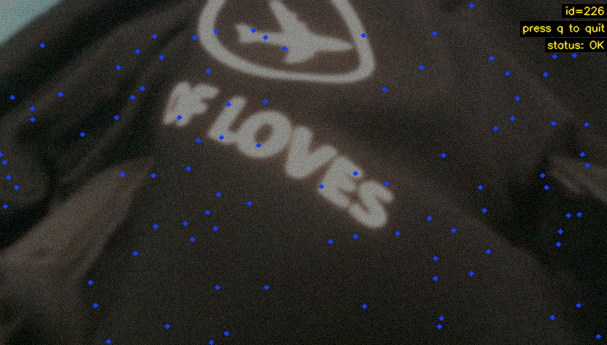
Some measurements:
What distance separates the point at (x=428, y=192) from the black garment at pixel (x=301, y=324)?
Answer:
3.4 cm
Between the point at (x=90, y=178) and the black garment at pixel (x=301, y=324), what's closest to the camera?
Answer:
the black garment at pixel (x=301, y=324)
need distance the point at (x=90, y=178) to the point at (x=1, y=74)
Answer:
3.0 cm
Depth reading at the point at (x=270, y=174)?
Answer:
8.8 cm
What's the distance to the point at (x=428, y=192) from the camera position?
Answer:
9.2 cm
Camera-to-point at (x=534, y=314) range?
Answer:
8.5 cm
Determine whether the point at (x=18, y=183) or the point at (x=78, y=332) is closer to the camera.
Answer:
the point at (x=78, y=332)
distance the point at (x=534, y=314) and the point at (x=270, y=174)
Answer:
5.3 cm
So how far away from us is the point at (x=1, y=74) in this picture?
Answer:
10.3 cm
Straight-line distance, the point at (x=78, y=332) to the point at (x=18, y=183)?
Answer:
4.6 cm
